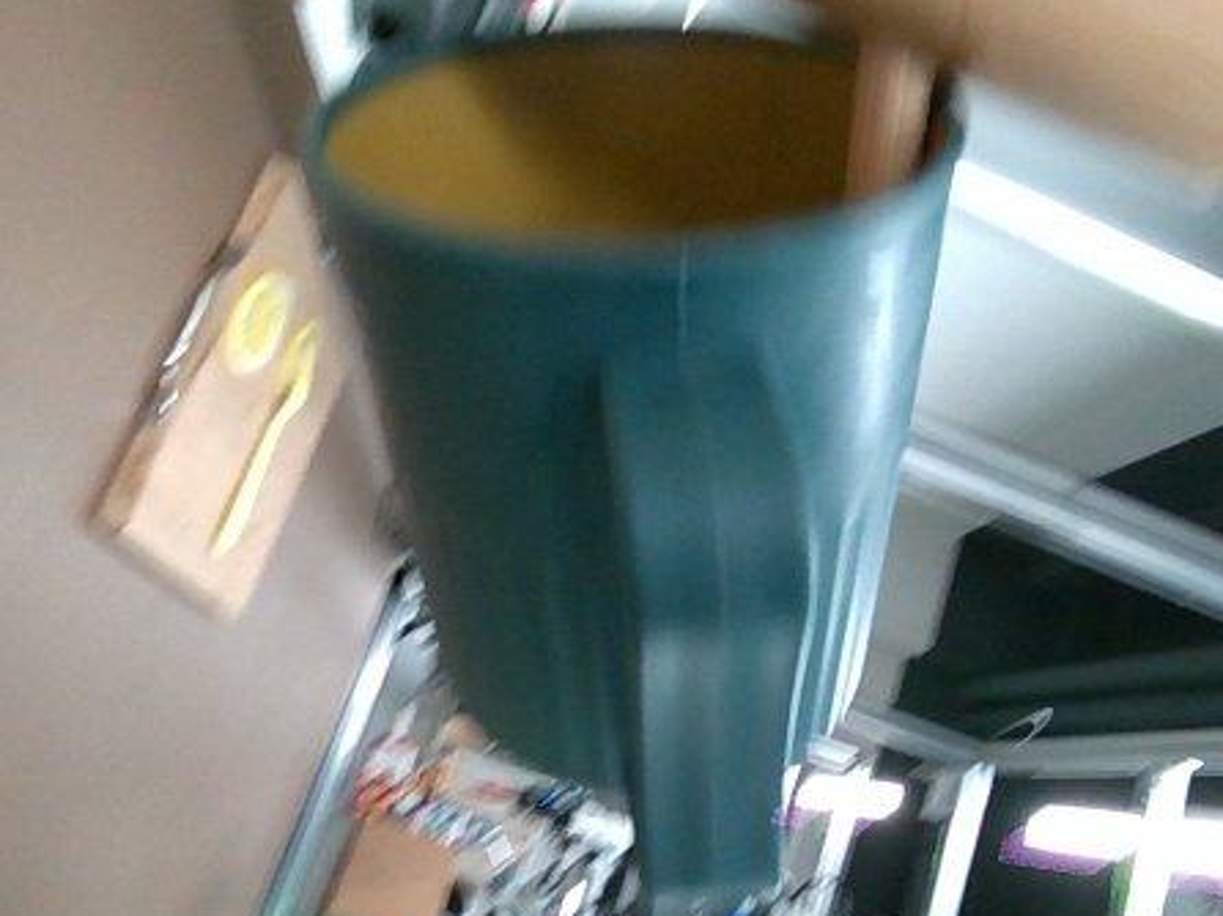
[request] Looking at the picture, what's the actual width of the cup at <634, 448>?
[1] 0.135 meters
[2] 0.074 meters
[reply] [2] 0.074 meters
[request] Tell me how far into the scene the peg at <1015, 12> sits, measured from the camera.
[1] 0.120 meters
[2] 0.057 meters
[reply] [1] 0.120 meters
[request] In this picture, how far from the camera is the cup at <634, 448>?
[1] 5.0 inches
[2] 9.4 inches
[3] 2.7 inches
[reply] [1] 5.0 inches
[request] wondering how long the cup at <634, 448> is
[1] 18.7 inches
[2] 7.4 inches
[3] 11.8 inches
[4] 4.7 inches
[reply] [4] 4.7 inches
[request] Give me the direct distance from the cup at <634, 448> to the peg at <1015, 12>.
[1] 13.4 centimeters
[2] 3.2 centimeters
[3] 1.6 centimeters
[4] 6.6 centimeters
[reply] [4] 6.6 centimeters
